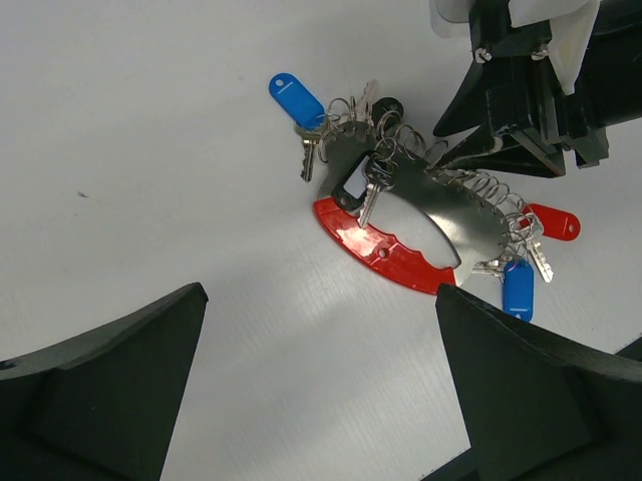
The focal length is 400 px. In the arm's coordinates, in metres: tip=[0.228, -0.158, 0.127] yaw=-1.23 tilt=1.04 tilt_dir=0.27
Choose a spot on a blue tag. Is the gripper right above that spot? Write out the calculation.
Blue tag: pixel (288, 90)
Where the gripper would land: (291, 304)
Gap right in the picture ≈ -0.003 m
Gap up in the picture ≈ 0.151 m
Picture right, in the arm's axes = (cos(yaw), sin(yaw)) = (cos(-1.23), sin(-1.23)) = (0.334, -0.942)
Picture up, in the arm's axes = (-sin(yaw), cos(yaw)) = (0.942, 0.334)
Move = gap right × picture right + gap up × picture up = -0.003 × (0.334, -0.942) + 0.151 × (0.942, 0.334) = (0.141, 0.053) m
Target = tip + move = (0.228, -0.158) + (0.141, 0.053) = (0.369, -0.105) m
Distance to move = √(0.141² + 0.053²) = 0.151 m
Lined up (within 0.02 m)? 0.151 ≥ 0.02, so no
